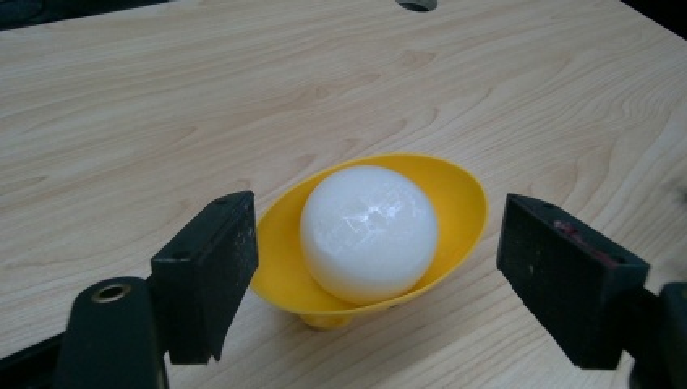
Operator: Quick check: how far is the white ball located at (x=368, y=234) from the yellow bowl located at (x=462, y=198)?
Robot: approx. 68 mm
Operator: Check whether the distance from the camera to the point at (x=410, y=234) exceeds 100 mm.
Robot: yes
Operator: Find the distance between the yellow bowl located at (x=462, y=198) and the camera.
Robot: approx. 192 mm
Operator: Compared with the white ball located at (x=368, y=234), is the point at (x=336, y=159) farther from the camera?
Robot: yes
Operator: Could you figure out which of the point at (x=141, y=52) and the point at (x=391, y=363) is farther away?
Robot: the point at (x=141, y=52)
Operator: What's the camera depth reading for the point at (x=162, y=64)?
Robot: approx. 300 mm
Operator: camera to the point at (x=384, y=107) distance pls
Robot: approx. 294 mm
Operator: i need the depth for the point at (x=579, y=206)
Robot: approx. 255 mm
